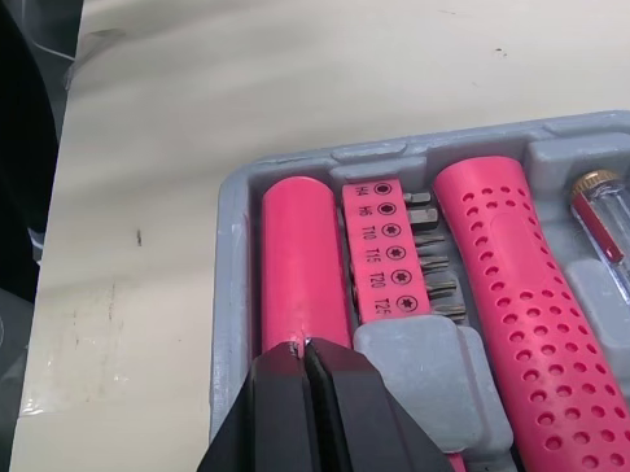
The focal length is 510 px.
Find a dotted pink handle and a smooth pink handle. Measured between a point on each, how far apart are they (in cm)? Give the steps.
Dotted pink handle: at (582, 451), depth ~ 9.1 cm
Smooth pink handle: at (303, 282), depth ~ 11.8 cm
Gap across the image ~ 5.8 cm
Depth gap = 11.8 - 9.1 = 2.7 cm
Distance = sqrt(gap across the image**2 + depth gap**2) = sqrt(5.8**2 + 2.7**2) = 6.4 cm
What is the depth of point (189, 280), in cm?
14.3
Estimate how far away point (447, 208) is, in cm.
12.8
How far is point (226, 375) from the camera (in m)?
0.11
